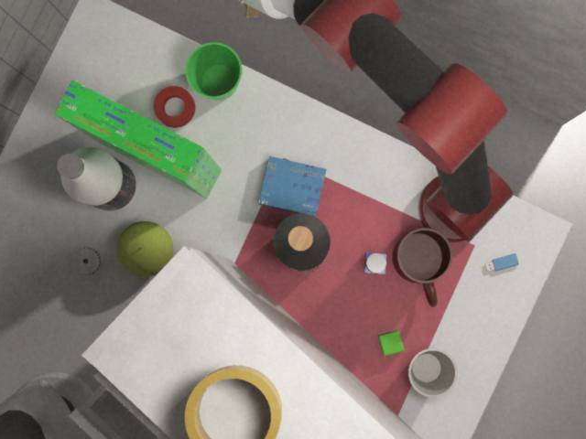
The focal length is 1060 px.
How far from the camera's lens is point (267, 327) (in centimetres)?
110.0

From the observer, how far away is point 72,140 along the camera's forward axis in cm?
161.1

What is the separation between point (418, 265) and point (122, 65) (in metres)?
0.542

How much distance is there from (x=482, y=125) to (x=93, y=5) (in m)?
0.772

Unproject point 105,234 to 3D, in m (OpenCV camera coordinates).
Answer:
(-0.282, 0.023, 1.602)

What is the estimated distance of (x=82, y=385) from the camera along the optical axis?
61.45 inches

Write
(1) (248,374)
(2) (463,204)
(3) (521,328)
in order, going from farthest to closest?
1. (3) (521,328)
2. (2) (463,204)
3. (1) (248,374)

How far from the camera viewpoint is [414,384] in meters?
1.492

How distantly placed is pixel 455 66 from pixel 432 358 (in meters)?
0.608

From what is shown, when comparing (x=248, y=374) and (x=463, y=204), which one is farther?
(x=463, y=204)

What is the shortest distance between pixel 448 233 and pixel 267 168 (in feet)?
0.929

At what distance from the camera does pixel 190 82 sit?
1526 mm

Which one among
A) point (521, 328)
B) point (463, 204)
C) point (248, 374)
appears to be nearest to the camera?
point (248, 374)

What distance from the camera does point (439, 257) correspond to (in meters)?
1.584

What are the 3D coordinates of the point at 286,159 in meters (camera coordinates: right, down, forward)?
(-0.010, -0.091, 1.602)

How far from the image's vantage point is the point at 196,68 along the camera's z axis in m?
1.566

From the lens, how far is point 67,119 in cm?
133.7

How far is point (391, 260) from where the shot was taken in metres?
1.590

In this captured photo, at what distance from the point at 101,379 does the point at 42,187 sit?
1.852 feet

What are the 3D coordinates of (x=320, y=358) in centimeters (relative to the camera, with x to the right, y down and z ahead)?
(3.3, 16.5, 125.5)

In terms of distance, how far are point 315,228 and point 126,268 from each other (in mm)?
321

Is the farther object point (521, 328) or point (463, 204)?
point (521, 328)
